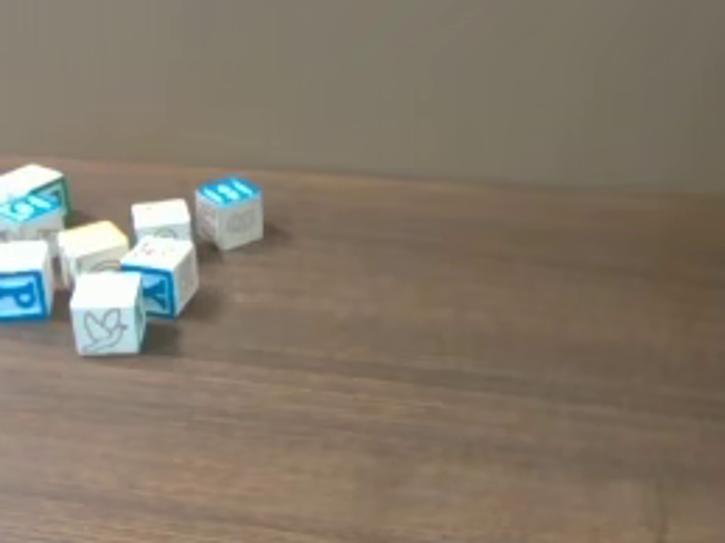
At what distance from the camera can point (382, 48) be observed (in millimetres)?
585

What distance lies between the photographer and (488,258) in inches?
20.82

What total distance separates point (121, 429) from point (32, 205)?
0.185 meters

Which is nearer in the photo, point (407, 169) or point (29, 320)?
point (29, 320)

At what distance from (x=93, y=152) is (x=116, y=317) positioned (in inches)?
10.07

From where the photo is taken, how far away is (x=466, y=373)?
1.410 ft

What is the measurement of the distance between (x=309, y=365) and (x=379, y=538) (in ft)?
0.371

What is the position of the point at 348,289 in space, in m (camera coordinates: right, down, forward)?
(-0.008, 0.009, 0.495)

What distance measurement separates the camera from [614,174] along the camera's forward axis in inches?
23.92

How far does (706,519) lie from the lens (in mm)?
352

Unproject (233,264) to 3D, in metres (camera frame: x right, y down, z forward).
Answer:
(-0.074, -0.005, 0.518)

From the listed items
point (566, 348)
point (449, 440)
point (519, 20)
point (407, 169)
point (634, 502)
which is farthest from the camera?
point (407, 169)

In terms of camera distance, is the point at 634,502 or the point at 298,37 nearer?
the point at 634,502

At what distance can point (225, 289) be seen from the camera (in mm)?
493

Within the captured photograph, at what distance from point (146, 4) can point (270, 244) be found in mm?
190

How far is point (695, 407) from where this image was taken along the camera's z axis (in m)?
0.411

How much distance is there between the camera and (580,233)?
21.86 inches

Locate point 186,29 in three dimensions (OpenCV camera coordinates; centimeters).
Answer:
(-11.8, -16.2, 59.5)

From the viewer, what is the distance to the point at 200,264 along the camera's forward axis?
1.698ft

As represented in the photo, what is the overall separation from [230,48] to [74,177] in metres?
0.141

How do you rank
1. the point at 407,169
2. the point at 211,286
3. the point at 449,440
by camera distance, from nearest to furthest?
the point at 449,440, the point at 211,286, the point at 407,169

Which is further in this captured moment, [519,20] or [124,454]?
[519,20]

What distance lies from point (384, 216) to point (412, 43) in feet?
0.375
